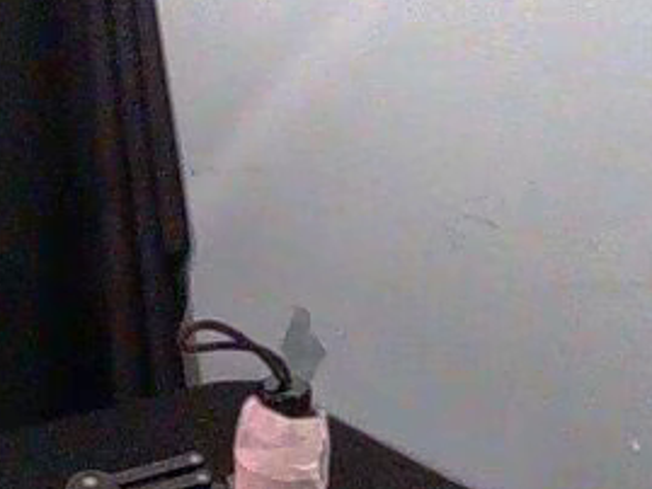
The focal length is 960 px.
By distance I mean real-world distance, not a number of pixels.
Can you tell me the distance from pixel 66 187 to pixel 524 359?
51.0cm

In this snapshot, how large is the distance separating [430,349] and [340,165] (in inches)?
5.95

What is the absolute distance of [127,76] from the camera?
0.905 m

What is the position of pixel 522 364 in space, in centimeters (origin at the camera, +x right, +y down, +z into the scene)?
(11.8, 7.4, 59.1)

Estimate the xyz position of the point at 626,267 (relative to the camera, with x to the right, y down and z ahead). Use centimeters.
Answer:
(15.5, 1.3, 51.5)

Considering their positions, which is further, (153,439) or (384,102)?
(153,439)

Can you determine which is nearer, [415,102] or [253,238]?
[415,102]

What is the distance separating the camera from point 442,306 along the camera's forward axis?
2.110ft

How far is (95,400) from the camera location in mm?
959

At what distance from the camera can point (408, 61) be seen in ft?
2.075

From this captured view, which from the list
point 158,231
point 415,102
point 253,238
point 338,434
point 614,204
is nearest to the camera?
point 614,204

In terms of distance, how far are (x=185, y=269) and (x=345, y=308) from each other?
0.270 m

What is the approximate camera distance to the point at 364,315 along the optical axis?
28.29 inches

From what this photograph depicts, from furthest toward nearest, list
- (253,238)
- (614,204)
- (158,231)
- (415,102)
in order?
(158,231) > (253,238) > (415,102) > (614,204)

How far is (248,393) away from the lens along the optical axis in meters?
0.829

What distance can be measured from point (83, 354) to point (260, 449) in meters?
0.856

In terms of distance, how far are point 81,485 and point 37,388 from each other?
0.617m

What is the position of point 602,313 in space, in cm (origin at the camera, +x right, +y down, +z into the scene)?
(14.9, 3.9, 53.3)

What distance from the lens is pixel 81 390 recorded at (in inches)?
37.28

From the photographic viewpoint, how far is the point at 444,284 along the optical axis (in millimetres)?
637

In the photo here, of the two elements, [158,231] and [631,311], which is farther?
[158,231]

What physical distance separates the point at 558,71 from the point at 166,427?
41.8 centimetres

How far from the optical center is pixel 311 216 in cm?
75.6
